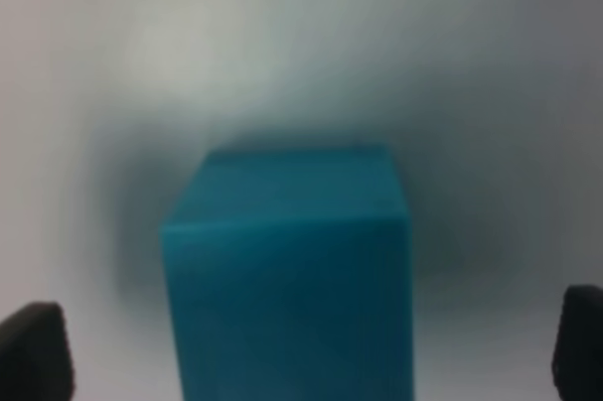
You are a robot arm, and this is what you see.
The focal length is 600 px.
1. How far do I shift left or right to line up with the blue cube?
0.2 centimeters to the left.
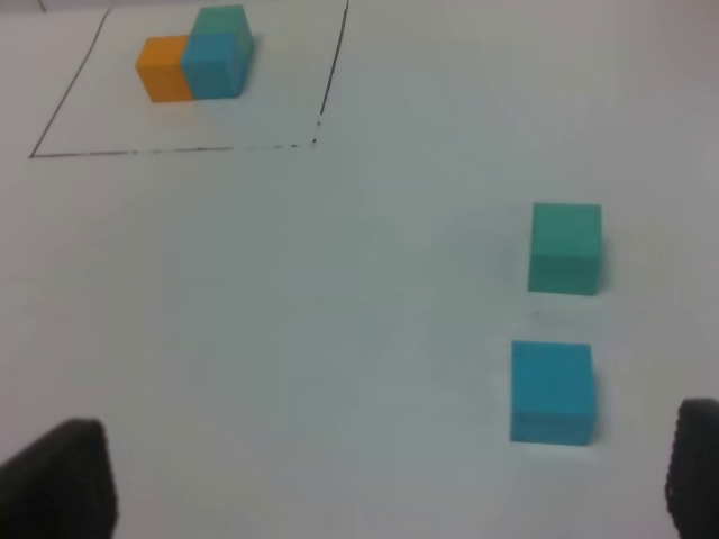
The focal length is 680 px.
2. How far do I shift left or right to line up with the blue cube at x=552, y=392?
10.0 centimeters to the right.
